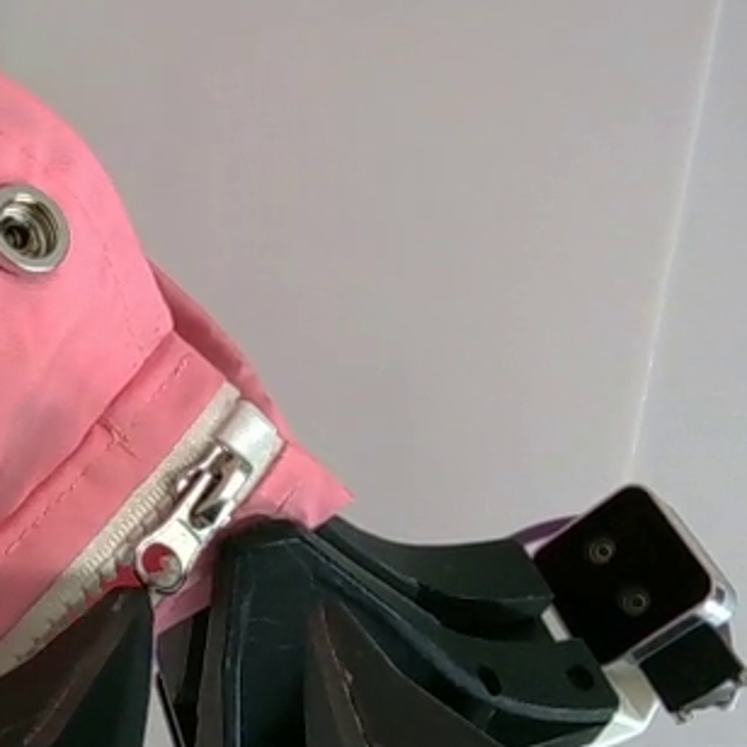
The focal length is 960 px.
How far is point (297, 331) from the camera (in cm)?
70.1
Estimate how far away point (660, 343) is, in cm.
65.8
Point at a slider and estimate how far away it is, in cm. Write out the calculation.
Pixel: (192, 503)
Edges: (144, 581), (263, 418)
Size in the image = √((263 - 144)² + (581 - 418)²) = 202 px
Real size ≈ 3.0 cm
Depth = focal length · real size / size in the image = 960 · 3.0 / 202 = 14.3 cm
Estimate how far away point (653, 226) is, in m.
0.654
